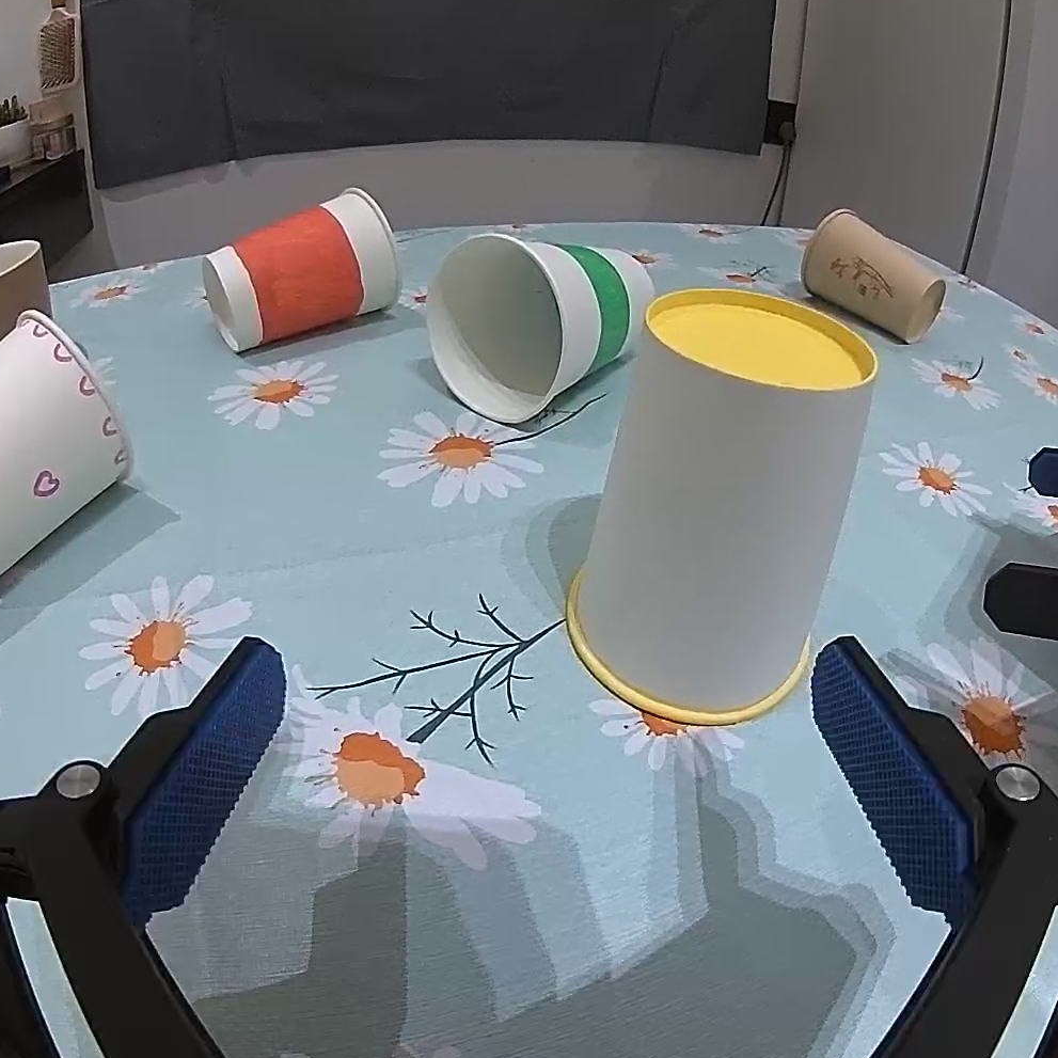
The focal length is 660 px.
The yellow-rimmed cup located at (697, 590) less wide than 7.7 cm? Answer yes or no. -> Yes.
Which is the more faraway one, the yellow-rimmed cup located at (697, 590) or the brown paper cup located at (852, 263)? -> brown paper cup
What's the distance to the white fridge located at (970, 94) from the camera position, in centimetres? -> 69.5
